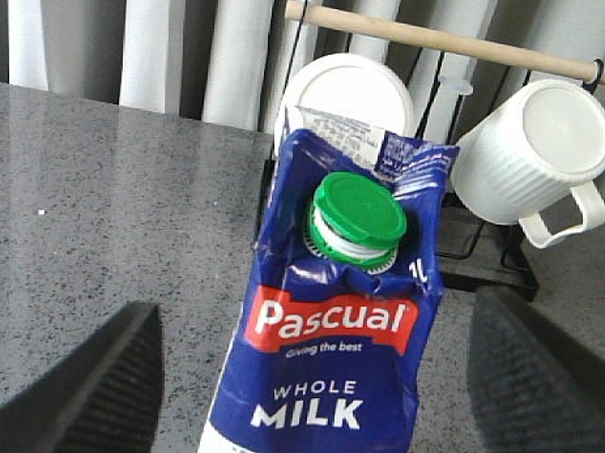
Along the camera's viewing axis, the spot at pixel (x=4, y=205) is 18.9 inches out.
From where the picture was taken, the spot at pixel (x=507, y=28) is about 24.6 inches away.
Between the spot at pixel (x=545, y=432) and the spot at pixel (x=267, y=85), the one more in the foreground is the spot at pixel (x=545, y=432).
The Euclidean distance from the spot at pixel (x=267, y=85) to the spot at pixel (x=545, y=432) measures 22.8 inches.
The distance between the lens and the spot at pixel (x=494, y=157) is 17.0 inches.
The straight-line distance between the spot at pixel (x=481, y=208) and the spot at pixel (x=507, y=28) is 9.8 inches.
